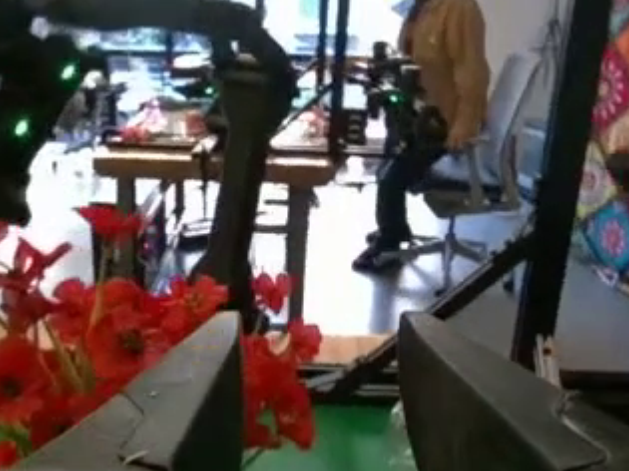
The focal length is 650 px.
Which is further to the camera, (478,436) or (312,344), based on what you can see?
(312,344)

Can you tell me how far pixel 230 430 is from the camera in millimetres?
88

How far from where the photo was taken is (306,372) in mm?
839

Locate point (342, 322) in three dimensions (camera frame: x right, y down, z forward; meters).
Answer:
(0.114, 0.379, 2.850)

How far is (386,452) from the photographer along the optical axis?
0.723 meters

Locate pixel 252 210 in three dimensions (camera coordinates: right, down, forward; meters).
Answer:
(-0.073, -0.029, 0.739)

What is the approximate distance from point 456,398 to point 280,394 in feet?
0.879

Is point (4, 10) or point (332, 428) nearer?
point (4, 10)

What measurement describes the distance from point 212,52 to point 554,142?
371 millimetres

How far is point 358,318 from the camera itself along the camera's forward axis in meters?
2.904

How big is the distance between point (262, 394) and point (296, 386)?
0.019 metres

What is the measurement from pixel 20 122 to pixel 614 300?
331.8 cm

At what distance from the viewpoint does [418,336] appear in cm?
9.6

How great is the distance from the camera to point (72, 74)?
0.512 metres

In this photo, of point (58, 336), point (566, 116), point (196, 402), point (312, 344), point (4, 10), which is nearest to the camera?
point (196, 402)

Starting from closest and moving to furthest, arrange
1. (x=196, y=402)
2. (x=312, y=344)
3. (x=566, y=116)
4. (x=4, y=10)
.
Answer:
1. (x=196, y=402)
2. (x=312, y=344)
3. (x=4, y=10)
4. (x=566, y=116)

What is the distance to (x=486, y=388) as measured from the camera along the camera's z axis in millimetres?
78

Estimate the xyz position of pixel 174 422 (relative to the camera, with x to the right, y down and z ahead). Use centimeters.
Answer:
(-1.5, 1.9, 6.7)

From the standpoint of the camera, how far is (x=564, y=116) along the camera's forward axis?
2.281ft

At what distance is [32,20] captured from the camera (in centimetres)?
47.8

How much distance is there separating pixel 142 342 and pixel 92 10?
345 mm

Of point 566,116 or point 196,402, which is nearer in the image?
point 196,402

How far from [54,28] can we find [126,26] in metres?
0.060
